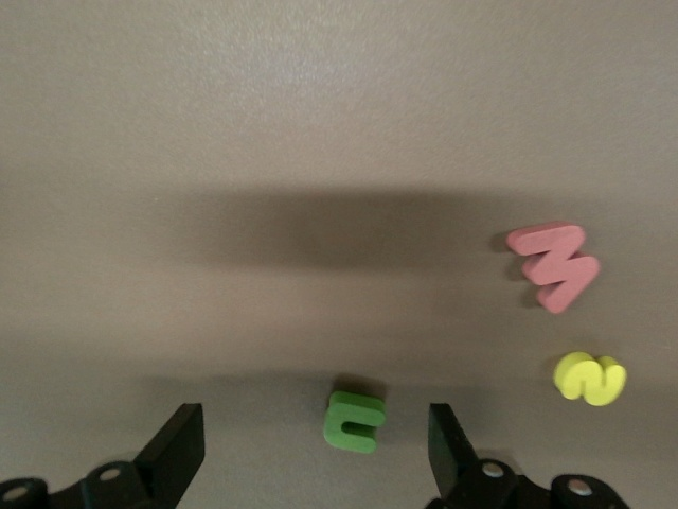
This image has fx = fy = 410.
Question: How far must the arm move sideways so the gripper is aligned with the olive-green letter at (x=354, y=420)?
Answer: 1.5 centimetres right.

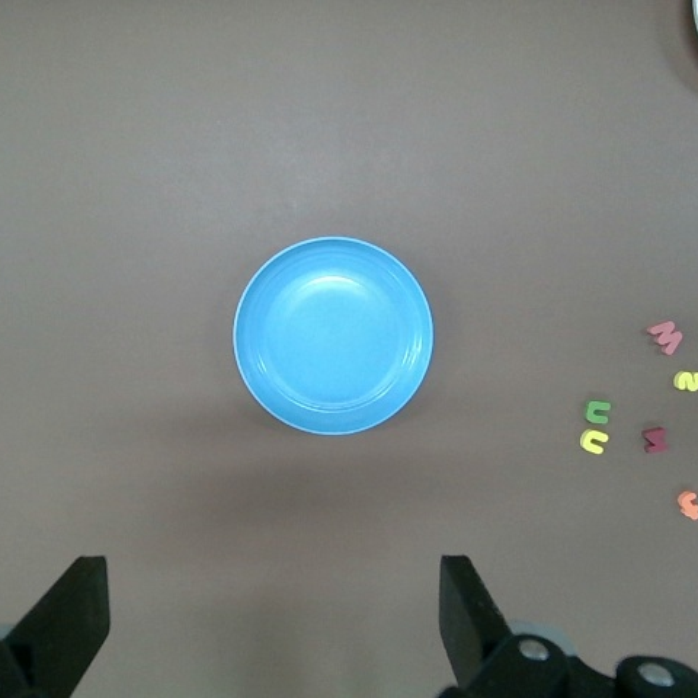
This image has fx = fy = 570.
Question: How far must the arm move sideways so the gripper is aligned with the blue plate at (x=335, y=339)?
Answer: 3.4 centimetres right.

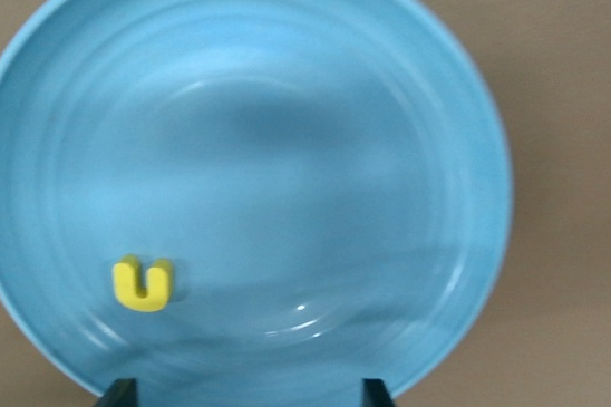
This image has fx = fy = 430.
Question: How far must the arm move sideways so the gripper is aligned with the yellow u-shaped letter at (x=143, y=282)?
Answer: 4.8 centimetres left.

